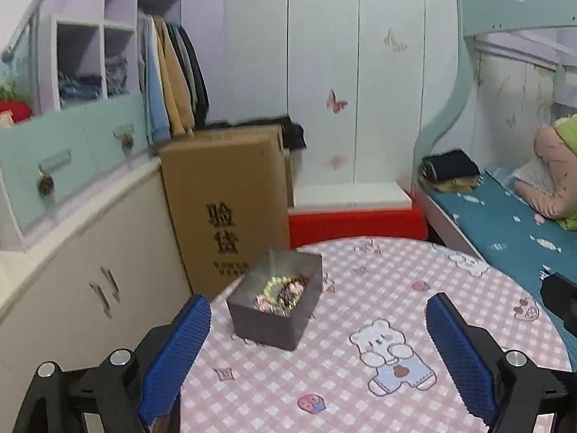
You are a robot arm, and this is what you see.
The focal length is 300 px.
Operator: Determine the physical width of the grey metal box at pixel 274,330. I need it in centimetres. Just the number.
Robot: 11.2
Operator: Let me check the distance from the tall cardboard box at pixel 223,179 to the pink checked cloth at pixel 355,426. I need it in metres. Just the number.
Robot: 0.926
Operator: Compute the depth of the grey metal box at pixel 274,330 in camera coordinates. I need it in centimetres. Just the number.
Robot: 36.0
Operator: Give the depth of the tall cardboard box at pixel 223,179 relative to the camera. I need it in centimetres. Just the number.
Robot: 102.8
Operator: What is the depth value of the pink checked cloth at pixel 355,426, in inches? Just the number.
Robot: 10.6
